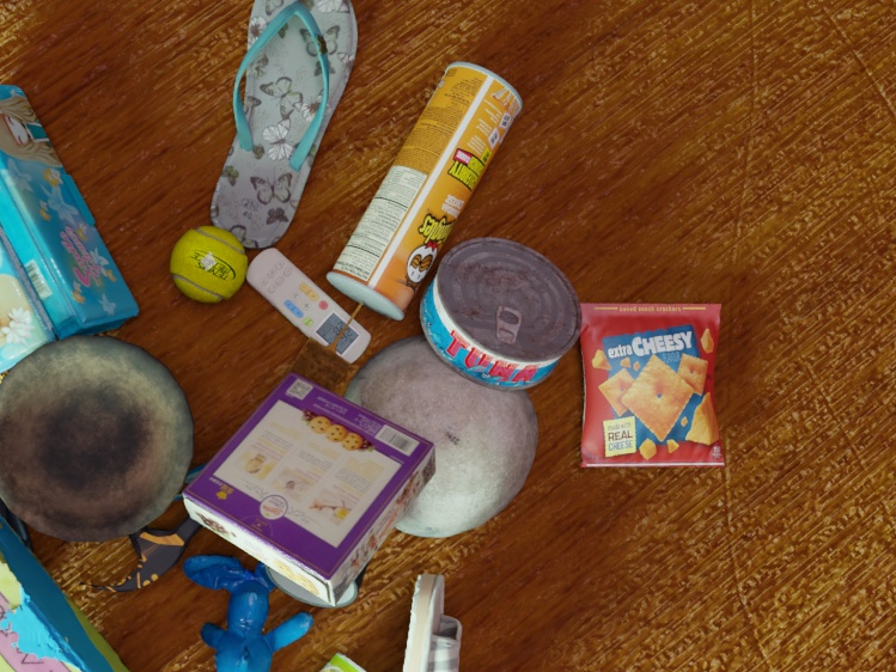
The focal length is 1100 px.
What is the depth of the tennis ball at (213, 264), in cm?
93.5
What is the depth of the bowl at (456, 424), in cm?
93.4
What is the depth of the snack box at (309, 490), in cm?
86.2
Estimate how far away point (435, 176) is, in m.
0.910
